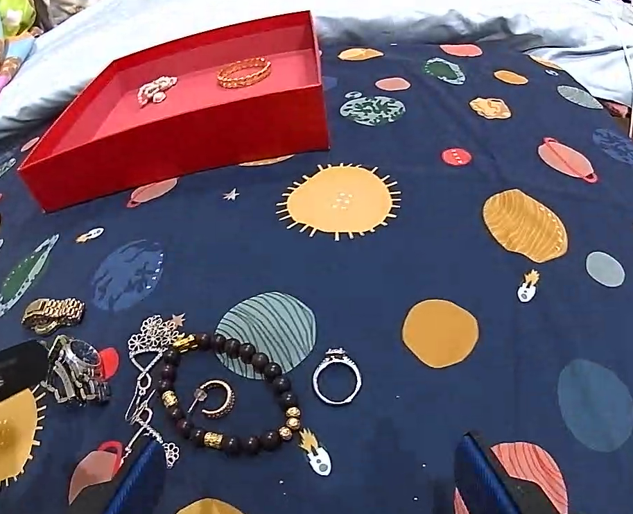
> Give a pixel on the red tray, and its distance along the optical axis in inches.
(183,141), 11.0 inches
